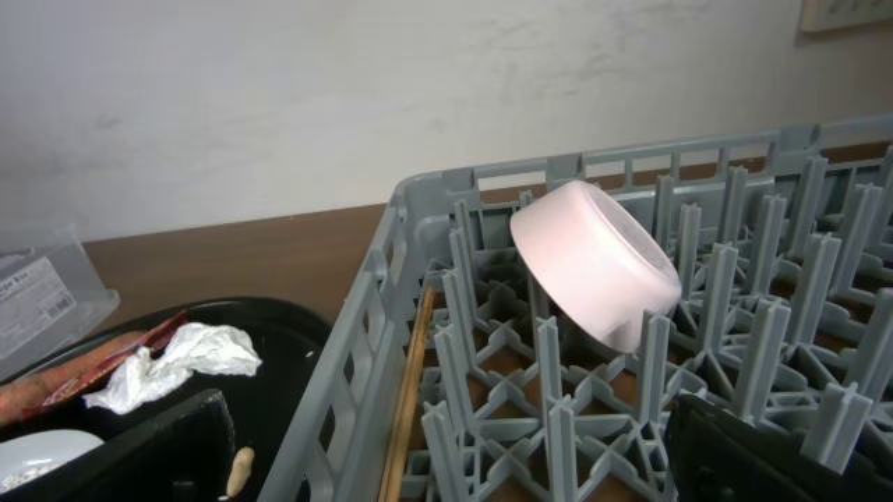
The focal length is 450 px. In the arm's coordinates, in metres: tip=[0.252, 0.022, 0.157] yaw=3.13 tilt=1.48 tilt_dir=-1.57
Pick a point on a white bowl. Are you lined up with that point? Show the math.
White bowl: pixel (600, 265)
Where the gripper would land if lowered straight down: below the picture
Gap right in the picture ≈ 0.077 m
Gap up in the picture ≈ 0.152 m
Picture right, in the arm's axes = (cos(yaw), sin(yaw)) = (cos(3.13), sin(3.13)) = (-1.000, 0.012)
Picture up, in the arm's axes = (-sin(yaw), cos(yaw)) = (-0.012, -1.000)
Move = gap right × picture right + gap up × picture up = 0.077 × (-1.000, 0.012) + 0.152 × (-0.012, -1.000) = (-0.079, -0.151) m
Target = tip + move = (0.252, 0.022) + (-0.079, -0.151) = (0.173, -0.129) m
Distance to move = √((-0.079)² + (-0.151)²) = 0.170 m
Lined up (within 0.02 m)? 0.170 ≥ 0.02, so no
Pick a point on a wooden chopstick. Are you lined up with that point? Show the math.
Wooden chopstick: pixel (392, 478)
Where the gripper would land if lowered straight down: below the picture
Gap right in the picture ≈ -0.052 m
Gap up in the picture ≈ 0.083 m
Picture right, in the arm's axes = (cos(yaw), sin(yaw)) = (cos(3.13), sin(3.13)) = (-1.000, 0.012)
Picture up, in the arm's axes = (-sin(yaw), cos(yaw)) = (-0.012, -1.000)
Move = gap right × picture right + gap up × picture up = -0.052 × (-1.000, 0.012) + 0.083 × (-0.012, -1.000) = (0.051, -0.084) m
Target = tip + move = (0.252, 0.022) + (0.051, -0.084) = (0.303, -0.062) m
Distance to move = √(0.051² + (-0.084)²) = 0.098 m
Lined up (within 0.02 m)? 0.098 ≥ 0.02, so no
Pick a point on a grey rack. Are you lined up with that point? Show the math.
Grey rack: pixel (801, 384)
Where the gripper would land if lowered straight down: below the picture
Gap right in the picture ≈ 0.185 m
Gap up in the picture ≈ 0.123 m
Picture right, in the arm's axes = (cos(yaw), sin(yaw)) = (cos(3.13), sin(3.13)) = (-1.000, 0.012)
Picture up, in the arm's axes = (-sin(yaw), cos(yaw)) = (-0.012, -1.000)
Move = gap right × picture right + gap up × picture up = 0.185 × (-1.000, 0.012) + 0.123 × (-0.012, -1.000) = (-0.186, -0.121) m
Target = tip + move = (0.252, 0.022) + (-0.186, -0.121) = (0.066, -0.099) m
Distance to move = √((-0.186)² + (-0.121)²) = 0.222 m
Lined up (within 0.02 m)? 0.222 ≥ 0.02, so no
